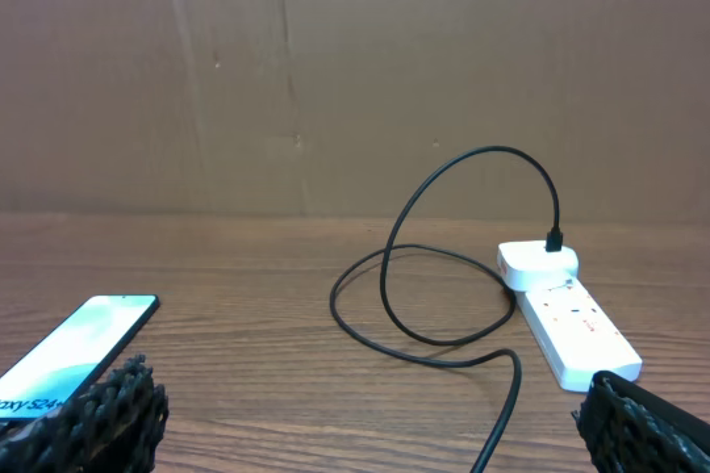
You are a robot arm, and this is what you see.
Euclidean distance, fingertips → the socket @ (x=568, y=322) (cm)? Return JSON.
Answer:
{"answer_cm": 31.0}
